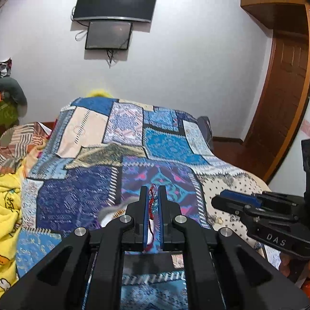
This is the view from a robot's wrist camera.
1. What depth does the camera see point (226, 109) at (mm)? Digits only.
1734
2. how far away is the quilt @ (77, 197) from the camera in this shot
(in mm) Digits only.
259
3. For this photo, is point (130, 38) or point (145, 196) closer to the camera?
point (145, 196)
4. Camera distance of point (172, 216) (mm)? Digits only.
83
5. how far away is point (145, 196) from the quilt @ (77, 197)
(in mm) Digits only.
224
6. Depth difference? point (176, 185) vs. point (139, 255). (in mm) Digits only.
142
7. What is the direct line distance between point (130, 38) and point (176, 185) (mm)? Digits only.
1379
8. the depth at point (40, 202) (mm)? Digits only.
248
